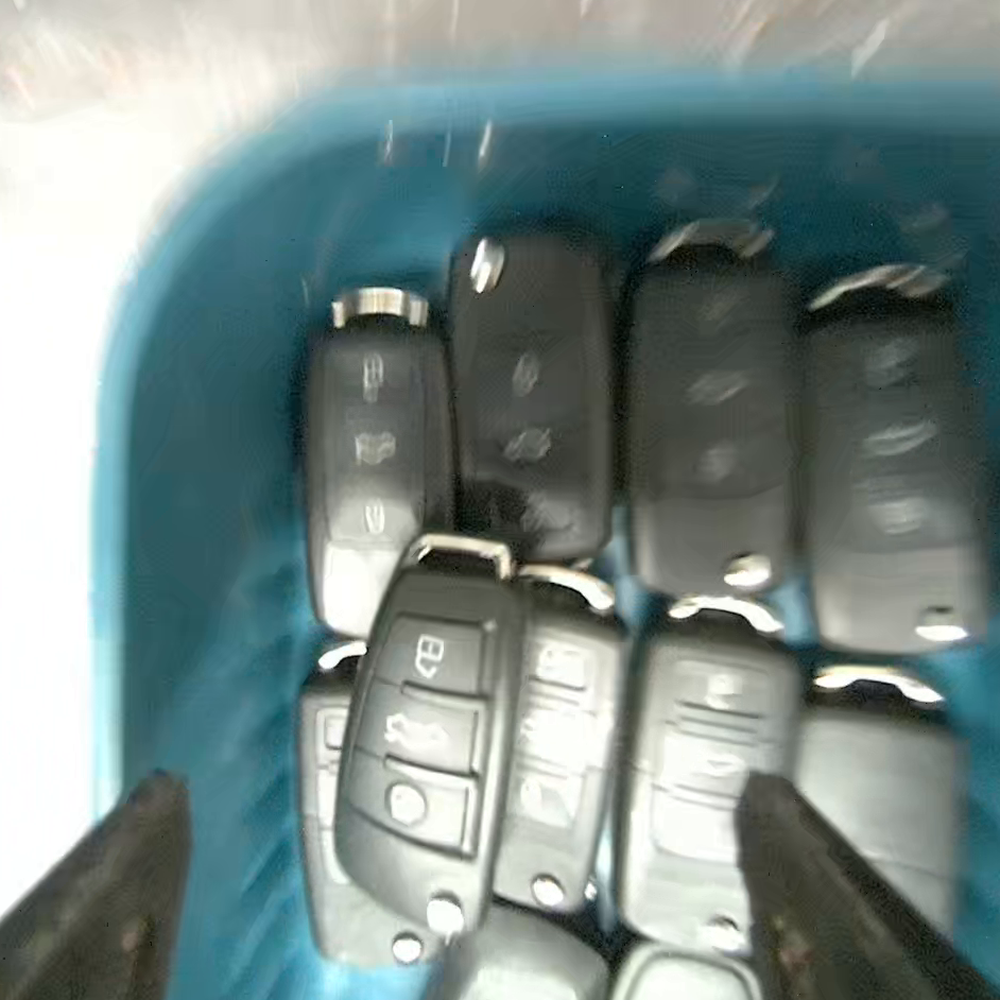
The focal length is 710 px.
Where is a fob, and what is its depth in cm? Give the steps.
Pixel: (380, 455)
Edges: (304, 464), (452, 459)
Apparent span = √((452 - 304)² + (464 - 459)²) = 148 px
Real span ≈ 3.1 cm
Distance from the camera = focal length × real span / apparent span = 710 × 3.1 / 148 = 14.9 cm
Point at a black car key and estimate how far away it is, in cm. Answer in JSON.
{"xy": [890, 419], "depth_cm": 13.1}
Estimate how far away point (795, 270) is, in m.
0.14
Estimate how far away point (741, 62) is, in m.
0.15
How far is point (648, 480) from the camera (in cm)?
14.0
